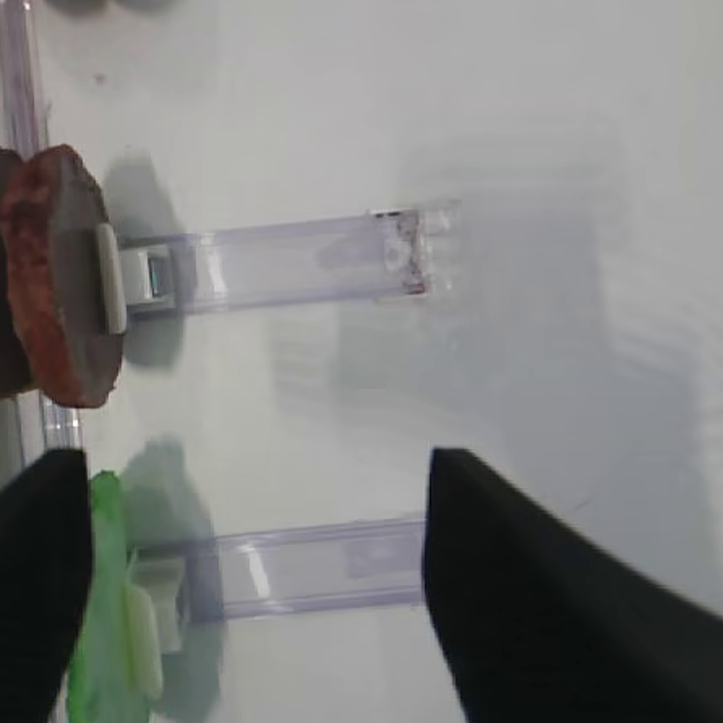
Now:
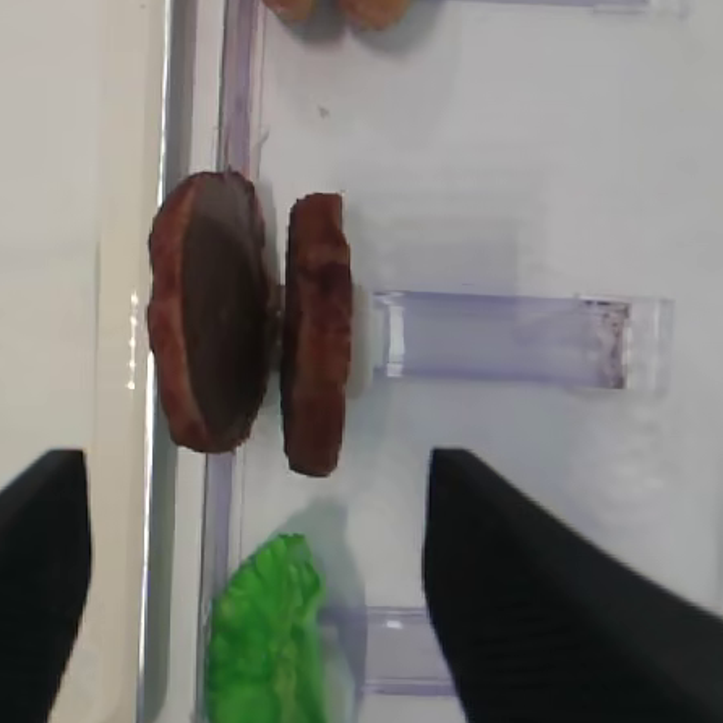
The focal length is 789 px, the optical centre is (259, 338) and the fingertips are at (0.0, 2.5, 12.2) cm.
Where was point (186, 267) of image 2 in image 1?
out of view
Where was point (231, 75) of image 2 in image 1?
[7, 57]
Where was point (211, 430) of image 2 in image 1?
out of view
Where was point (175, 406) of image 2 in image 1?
out of view
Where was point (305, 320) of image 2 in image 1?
[8, 259]
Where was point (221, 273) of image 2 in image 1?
out of view
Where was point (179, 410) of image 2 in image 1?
out of view
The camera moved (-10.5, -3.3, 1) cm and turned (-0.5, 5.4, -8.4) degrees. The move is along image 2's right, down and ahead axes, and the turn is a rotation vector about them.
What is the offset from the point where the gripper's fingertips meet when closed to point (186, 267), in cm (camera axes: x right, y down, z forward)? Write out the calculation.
Same point in image 1: out of view, so can't triangulate
Estimated depth ≈ 22.4 cm
Right of the camera = (x − centre x) × depth / focal length = (186 − 259) × 22.4 / 789 = -2.1 cm
Down from the camera = (y − centre y) × depth / focal length = (267 − 338) × 22.4 / 789 = -2.0 cm
Offset = (right, down, depth) − fingertips = (-2.1, -2.0, 22.4) − (0.0, 2.5, 12.2) = (-2.1, -4.5, 10.2) cm
Between the fingers? no
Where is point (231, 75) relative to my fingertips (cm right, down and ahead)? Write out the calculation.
Same point in image 1: (7, 57)
Lens distortion: small
Corrected for the turn = (7, 57) rotated by (0.5, -5.4, 8.4) degrees = (-32, -1)
Shift in x = -32 − 231 = -263 px
Pixels from centre = -32 − 259 = -291 px
Depth = (focal length × move right − pixels from centre × move ahead) / shift = (789 × (-10.5) − (-291) × 1) / (-263) = (-8284.5 − (-291)) / (-263) = -7993.5 / (-263) = 30.4 cm
Right of the camera = (x − centre x) × depth / focal length = (231 − 259) × 30.4 / 789 = -1.1 cm
Down from the camera = (y − centre y) × depth / focal length = (75 − 338) × 30.4 / 789 = -10.1 cm
Offset = (right, down, depth) − fingertips = (-1.1, -10.1, 30.4) − (0.0, 2.5, 12.2) = (-1.1, -12.6, 18.2) cm
Between the fingers? no
